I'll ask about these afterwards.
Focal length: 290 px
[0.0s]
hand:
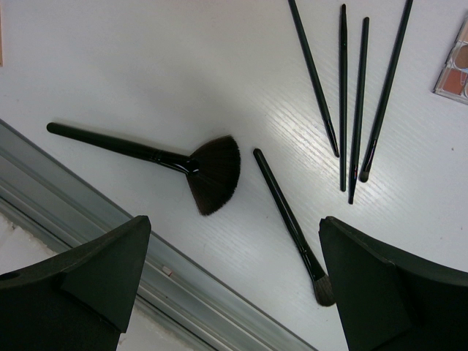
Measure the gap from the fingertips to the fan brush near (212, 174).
around 127 mm
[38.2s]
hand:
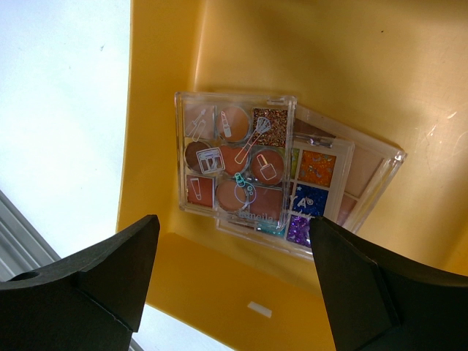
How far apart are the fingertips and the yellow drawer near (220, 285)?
around 60 mm
